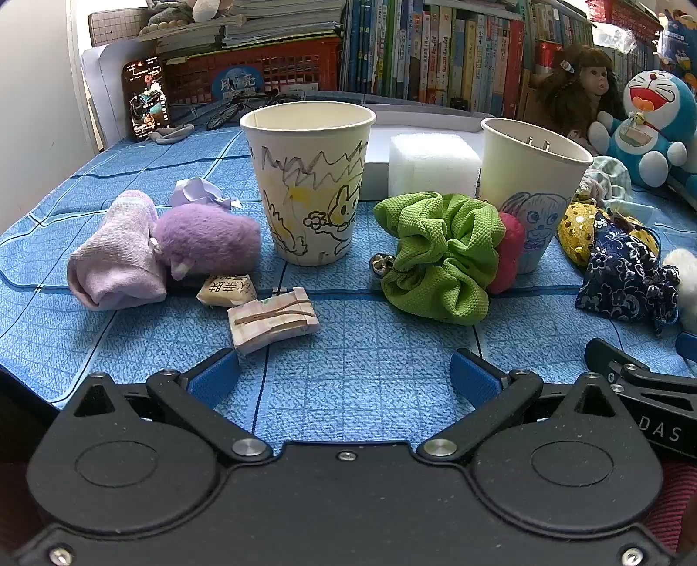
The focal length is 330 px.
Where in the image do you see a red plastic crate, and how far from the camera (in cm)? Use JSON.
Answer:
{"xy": [253, 70], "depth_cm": 49.5}

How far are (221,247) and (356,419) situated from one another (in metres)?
0.117

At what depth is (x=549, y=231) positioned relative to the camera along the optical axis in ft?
0.590

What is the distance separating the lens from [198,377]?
100mm

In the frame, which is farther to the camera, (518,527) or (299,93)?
(299,93)

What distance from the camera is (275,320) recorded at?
0.156 meters

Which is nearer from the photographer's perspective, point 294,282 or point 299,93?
point 294,282

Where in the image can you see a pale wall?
(35, 109)

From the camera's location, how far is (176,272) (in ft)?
0.547

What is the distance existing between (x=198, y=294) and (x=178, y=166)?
247 millimetres

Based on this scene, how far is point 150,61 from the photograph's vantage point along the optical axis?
42.2cm

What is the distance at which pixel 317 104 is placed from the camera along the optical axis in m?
0.195

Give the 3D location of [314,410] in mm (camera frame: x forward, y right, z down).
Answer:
(133, -14, 60)

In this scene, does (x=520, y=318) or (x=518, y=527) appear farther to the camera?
(x=520, y=318)

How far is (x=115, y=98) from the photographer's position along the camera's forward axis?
0.405 m

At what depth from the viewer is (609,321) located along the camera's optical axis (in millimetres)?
167

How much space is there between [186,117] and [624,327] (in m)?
0.689

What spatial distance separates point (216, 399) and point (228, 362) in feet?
0.056

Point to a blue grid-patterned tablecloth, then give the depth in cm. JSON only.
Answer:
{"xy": [357, 348], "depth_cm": 16.0}

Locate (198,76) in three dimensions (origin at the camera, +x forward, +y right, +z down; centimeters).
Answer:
(49.3, -28.6, -38.1)
